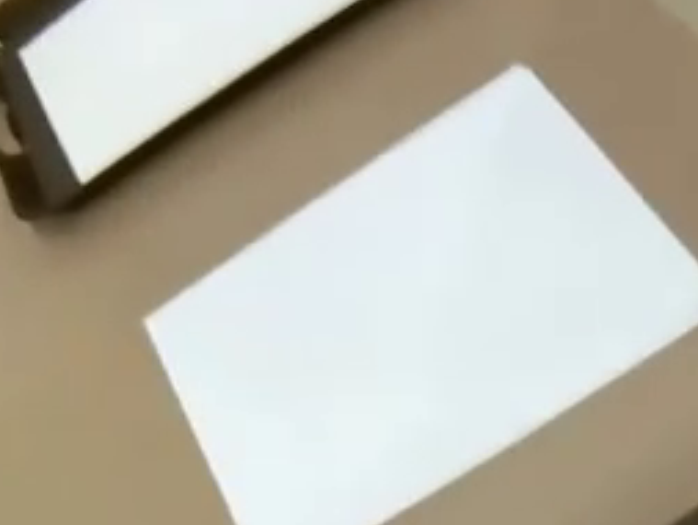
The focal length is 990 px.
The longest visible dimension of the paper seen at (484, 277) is 29.6 cm.
